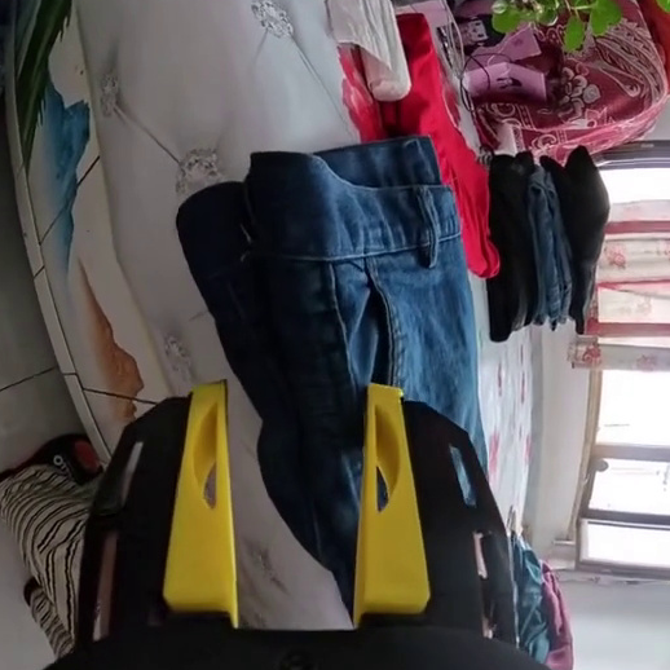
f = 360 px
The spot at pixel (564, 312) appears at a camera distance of 813 mm.
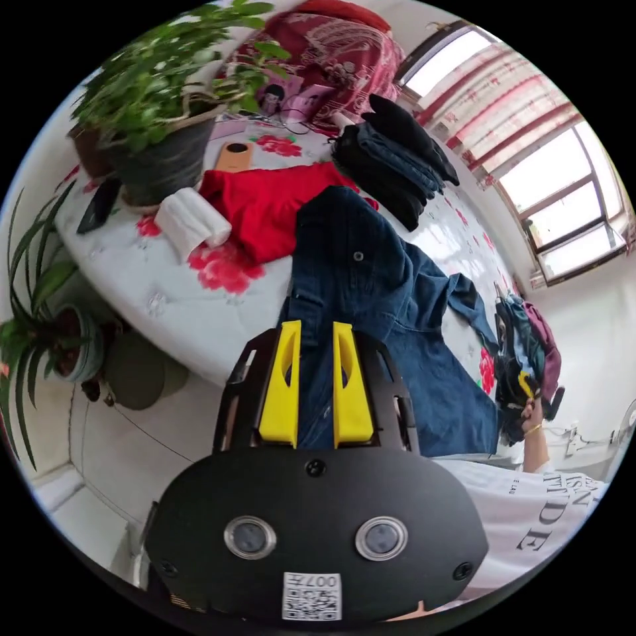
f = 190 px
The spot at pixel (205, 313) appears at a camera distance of 256 mm.
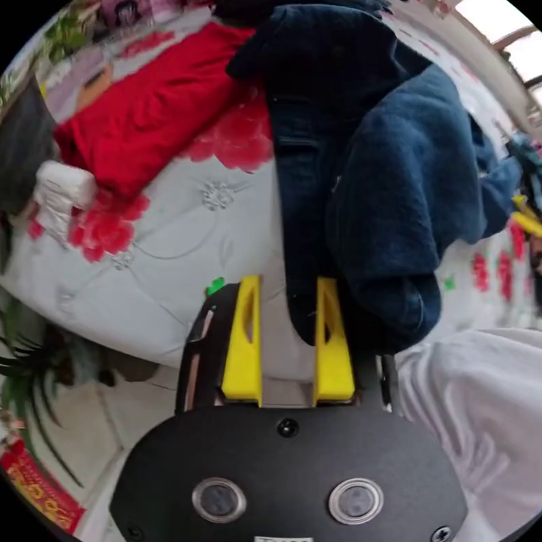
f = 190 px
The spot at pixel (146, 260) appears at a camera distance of 190 mm.
